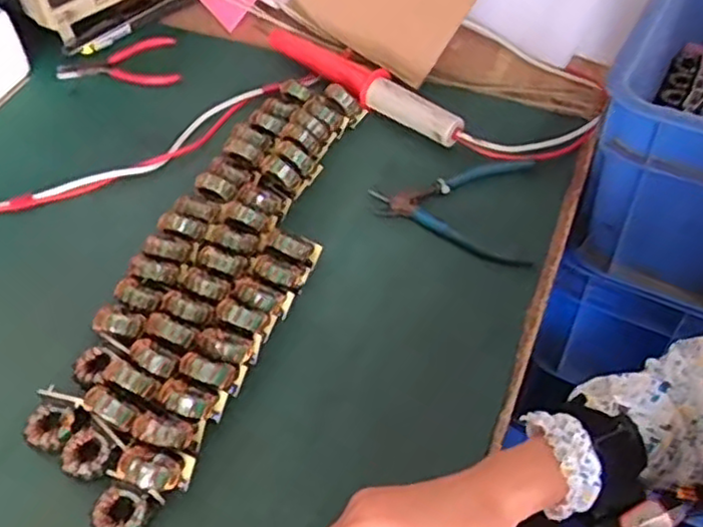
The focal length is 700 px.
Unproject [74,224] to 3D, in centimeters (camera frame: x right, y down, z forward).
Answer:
(-23.2, -3.2, 59.9)

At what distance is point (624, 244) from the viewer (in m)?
0.613

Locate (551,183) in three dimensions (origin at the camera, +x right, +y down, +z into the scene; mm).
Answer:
(186, -74, 642)

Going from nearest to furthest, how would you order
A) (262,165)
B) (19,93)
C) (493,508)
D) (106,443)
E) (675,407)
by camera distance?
(493,508) < (675,407) < (106,443) < (262,165) < (19,93)

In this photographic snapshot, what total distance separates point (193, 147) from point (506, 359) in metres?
0.356

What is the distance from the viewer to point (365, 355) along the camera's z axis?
20.21 inches

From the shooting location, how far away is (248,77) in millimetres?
755

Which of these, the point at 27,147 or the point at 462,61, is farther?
the point at 462,61

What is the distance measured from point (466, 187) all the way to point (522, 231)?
0.214ft

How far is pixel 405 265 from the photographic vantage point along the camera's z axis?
0.574 m

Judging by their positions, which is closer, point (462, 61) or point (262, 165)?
point (262, 165)

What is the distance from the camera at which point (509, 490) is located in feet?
1.227

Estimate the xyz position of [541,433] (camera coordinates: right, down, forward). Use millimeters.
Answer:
(111, 100, 405)

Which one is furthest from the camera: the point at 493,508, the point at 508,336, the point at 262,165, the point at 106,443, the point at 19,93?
the point at 19,93

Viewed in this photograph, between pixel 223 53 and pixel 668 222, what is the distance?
49.5cm

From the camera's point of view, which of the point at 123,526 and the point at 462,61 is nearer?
the point at 123,526

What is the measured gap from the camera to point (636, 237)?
0.601m

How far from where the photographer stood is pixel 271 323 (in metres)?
0.521

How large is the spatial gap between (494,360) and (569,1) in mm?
574

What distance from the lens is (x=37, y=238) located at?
1.922 ft

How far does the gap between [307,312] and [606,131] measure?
0.899 ft

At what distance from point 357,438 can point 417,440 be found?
0.041 metres

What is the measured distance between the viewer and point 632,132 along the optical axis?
52.3 centimetres
